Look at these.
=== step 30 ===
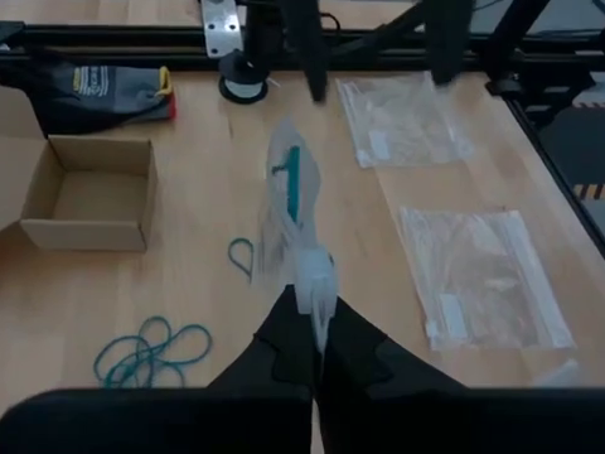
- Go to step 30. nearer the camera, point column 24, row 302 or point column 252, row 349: Point column 252, row 349
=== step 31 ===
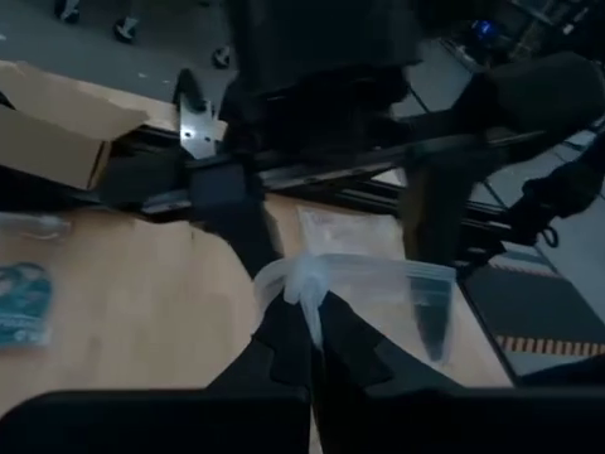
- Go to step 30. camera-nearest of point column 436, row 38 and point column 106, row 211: Point column 436, row 38
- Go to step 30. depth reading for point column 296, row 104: 56 cm
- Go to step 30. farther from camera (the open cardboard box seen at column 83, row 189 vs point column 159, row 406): The open cardboard box seen at column 83, row 189
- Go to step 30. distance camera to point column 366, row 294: 42 cm
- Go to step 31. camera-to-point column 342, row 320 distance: 8 cm
